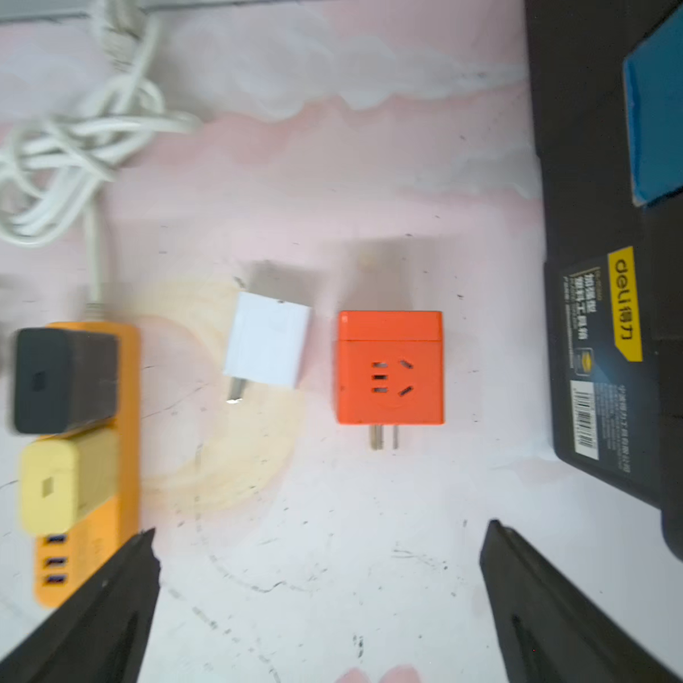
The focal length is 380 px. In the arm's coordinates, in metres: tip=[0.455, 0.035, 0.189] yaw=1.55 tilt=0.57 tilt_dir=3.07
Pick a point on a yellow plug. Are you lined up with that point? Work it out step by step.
Yellow plug: pixel (69, 480)
Where the gripper would land: (309, 441)
Offset right in the image ≈ -0.122 m
Offset up in the image ≈ -0.009 m
Image right, in the arm's axes = (cos(yaw), sin(yaw)) = (cos(1.55), sin(1.55)) = (0.021, 1.000)
Image up, in the arm's axes = (-sin(yaw), cos(yaw)) = (-1.000, 0.021)
Move = offset right × image right + offset up × image up = -0.122 × (0.021, 1.000) + (-0.009) × (-1.000, 0.021) = (0.006, -0.122) m
Target = tip + move = (0.455, 0.035) + (0.006, -0.122) = (0.461, -0.087) m
Length of the move = √(0.006² + (-0.122)²) = 0.122 m
Lined up (within 0.02 m)? 0.122 ≥ 0.02, so no
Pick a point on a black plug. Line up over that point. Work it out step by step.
Black plug: pixel (62, 379)
Where the gripper would land: (309, 441)
Offset right in the image ≈ -0.123 m
Offset up in the image ≈ 0.038 m
Image right, in the arm's axes = (cos(yaw), sin(yaw)) = (cos(1.55), sin(1.55)) = (0.021, 1.000)
Image up, in the arm's axes = (-sin(yaw), cos(yaw)) = (-1.000, 0.021)
Move = offset right × image right + offset up × image up = -0.123 × (0.021, 1.000) + 0.038 × (-1.000, 0.021) = (-0.041, -0.122) m
Target = tip + move = (0.455, 0.035) + (-0.041, -0.122) = (0.414, -0.087) m
Length of the move = √((-0.041)² + (-0.122)²) = 0.129 m
Already lined up (within 0.02 m)? 0.129 ≥ 0.02, so no
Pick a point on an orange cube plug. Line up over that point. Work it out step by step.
Orange cube plug: pixel (391, 367)
Where the gripper would land: (309, 441)
Offset right in the image ≈ 0.043 m
Offset up in the image ≈ 0.047 m
Image right, in the arm's axes = (cos(yaw), sin(yaw)) = (cos(1.55), sin(1.55)) = (0.021, 1.000)
Image up, in the arm's axes = (-sin(yaw), cos(yaw)) = (-1.000, 0.021)
Move = offset right × image right + offset up × image up = 0.043 × (0.021, 1.000) + 0.047 × (-1.000, 0.021) = (-0.046, 0.044) m
Target = tip + move = (0.455, 0.035) + (-0.046, 0.044) = (0.409, 0.079) m
Length of the move = √((-0.046)² + 0.044²) = 0.064 m
Already lined up (within 0.02 m)? 0.064 ≥ 0.02, so no
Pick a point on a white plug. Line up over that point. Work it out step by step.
White plug: pixel (266, 350)
Where the gripper would land: (309, 441)
Offset right in the image ≈ -0.029 m
Offset up in the image ≈ 0.056 m
Image right, in the arm's axes = (cos(yaw), sin(yaw)) = (cos(1.55), sin(1.55)) = (0.021, 1.000)
Image up, in the arm's axes = (-sin(yaw), cos(yaw)) = (-1.000, 0.021)
Move = offset right × image right + offset up × image up = -0.029 × (0.021, 1.000) + 0.056 × (-1.000, 0.021) = (-0.057, -0.028) m
Target = tip + move = (0.455, 0.035) + (-0.057, -0.028) = (0.398, 0.007) m
Length of the move = √((-0.057)² + (-0.028)²) = 0.064 m
Already lined up (within 0.02 m)? 0.064 ≥ 0.02, so no
